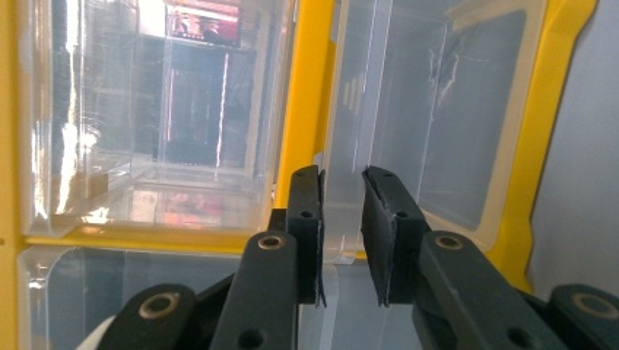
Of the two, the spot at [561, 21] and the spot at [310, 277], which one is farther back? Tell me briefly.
The spot at [561, 21].
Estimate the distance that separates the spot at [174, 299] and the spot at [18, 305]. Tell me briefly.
Roughly 90 millimetres in a straight line.
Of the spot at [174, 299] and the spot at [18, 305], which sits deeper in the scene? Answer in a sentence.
The spot at [18, 305] is further away.
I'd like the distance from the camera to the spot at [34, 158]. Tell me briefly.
Somewhere near 102 millimetres.
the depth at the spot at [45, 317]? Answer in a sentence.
The spot at [45, 317] sits about 111 millimetres away.
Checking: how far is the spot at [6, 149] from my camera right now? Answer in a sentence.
Its depth is about 99 millimetres.
